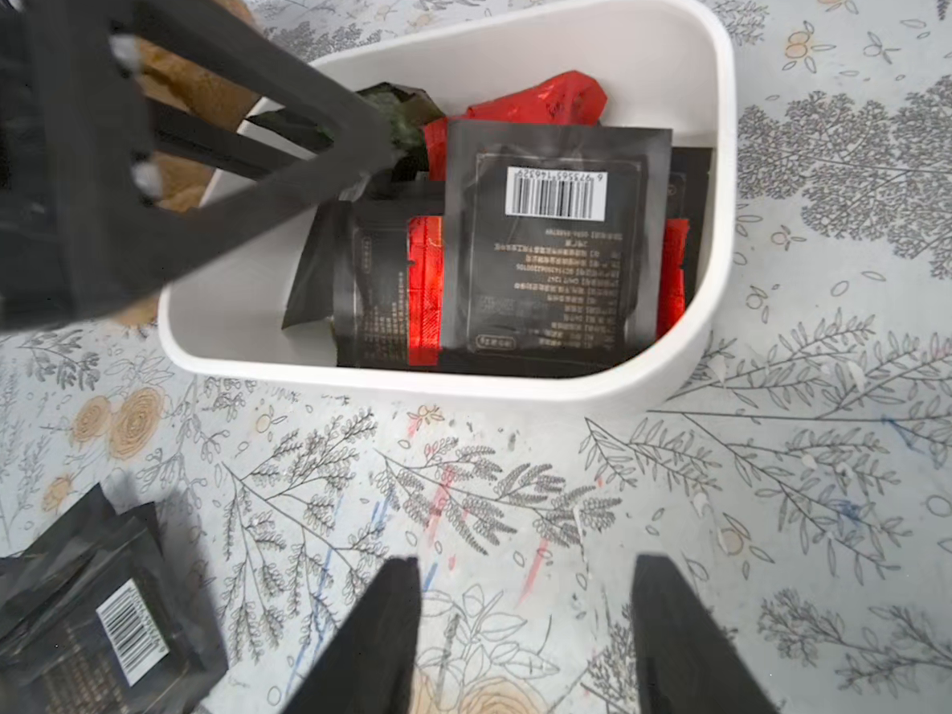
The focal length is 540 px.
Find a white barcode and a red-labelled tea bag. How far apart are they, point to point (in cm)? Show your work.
White barcode: at (133, 633), depth ~ 22.6 cm
Red-labelled tea bag: at (428, 225), depth ~ 20.2 cm
Gap in the image plane ~ 20.3 cm
Depth gap = 22.6 - 20.2 = 2.4 cm
Straight-line distance = sqrt(gap in the image plane**2 + depth gap**2) = sqrt(20.3**2 + 2.4**2) = 20.4 cm
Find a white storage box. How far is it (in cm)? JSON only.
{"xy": [647, 41], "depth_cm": 22.7}
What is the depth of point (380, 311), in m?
0.230
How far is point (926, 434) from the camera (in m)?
0.173
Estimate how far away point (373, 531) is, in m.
0.226
